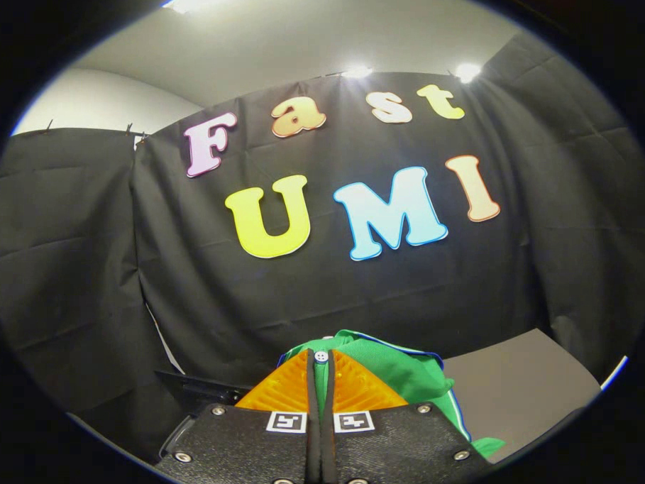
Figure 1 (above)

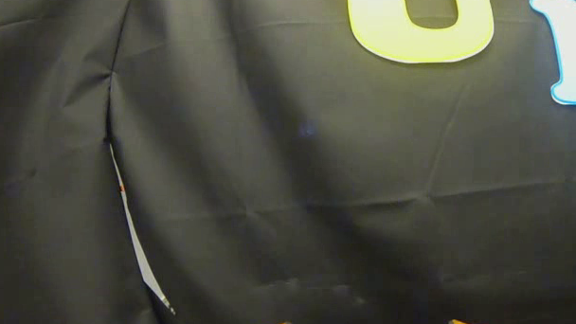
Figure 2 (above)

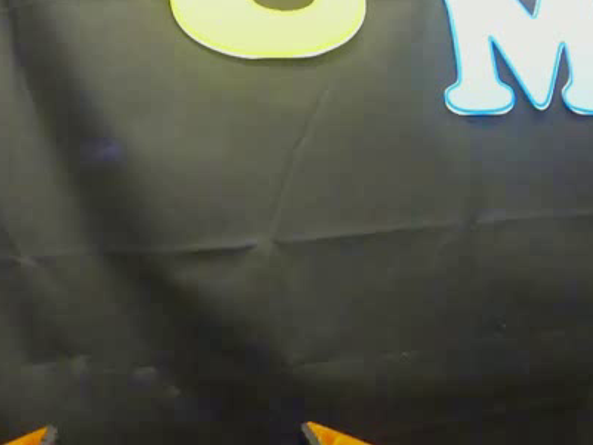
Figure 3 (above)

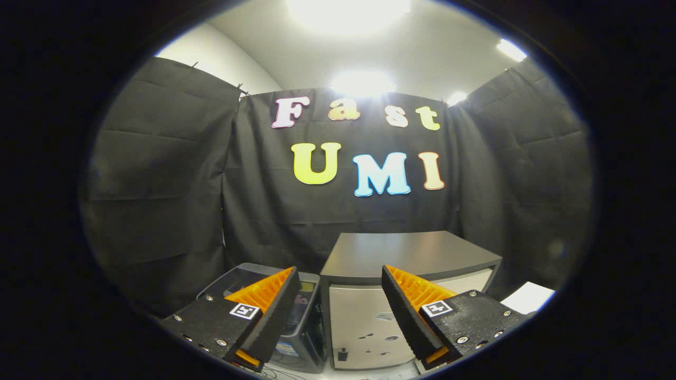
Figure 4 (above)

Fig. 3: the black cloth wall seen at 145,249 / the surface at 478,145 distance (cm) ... 50
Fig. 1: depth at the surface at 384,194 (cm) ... 78
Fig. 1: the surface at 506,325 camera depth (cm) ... 66
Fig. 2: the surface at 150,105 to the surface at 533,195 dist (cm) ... 75
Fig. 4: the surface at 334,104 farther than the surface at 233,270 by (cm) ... 60
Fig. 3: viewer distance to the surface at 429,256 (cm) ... 68
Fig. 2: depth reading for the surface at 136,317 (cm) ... 51
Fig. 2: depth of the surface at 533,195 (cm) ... 44
